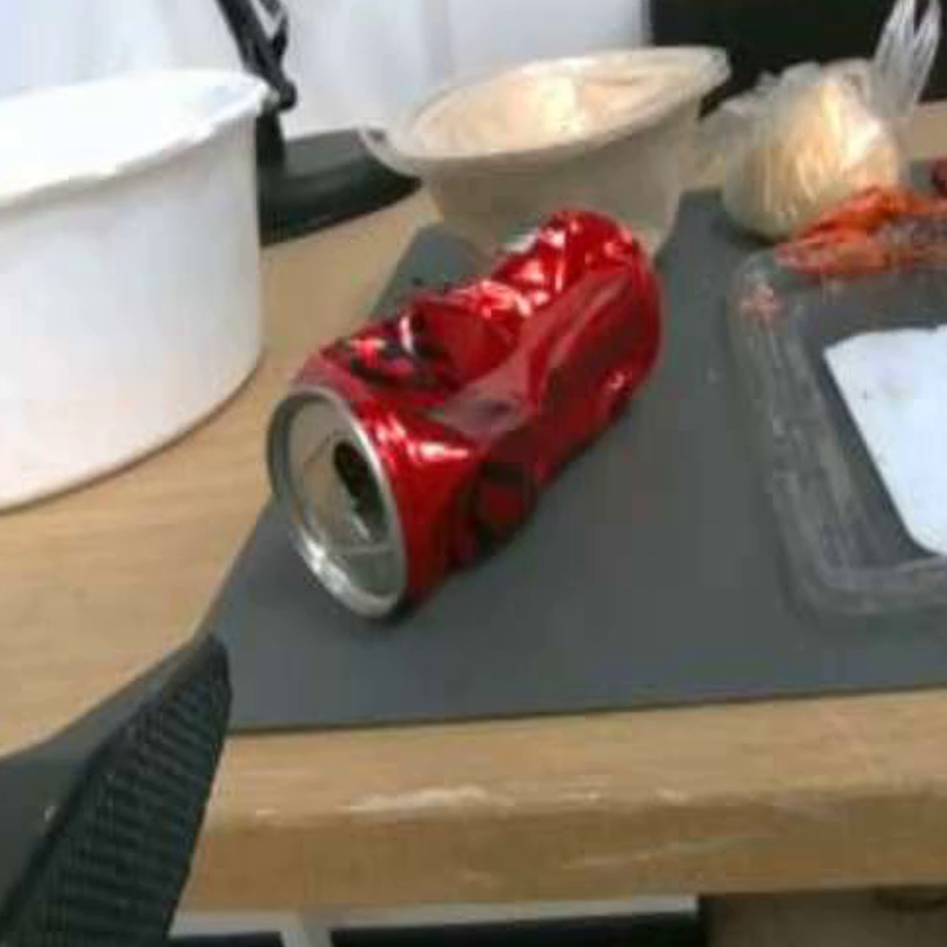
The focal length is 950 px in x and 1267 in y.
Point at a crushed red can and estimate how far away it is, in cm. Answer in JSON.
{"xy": [417, 439], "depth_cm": 25.7}
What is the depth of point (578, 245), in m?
0.33
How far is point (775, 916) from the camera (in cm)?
116.5
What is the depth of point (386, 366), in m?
0.27
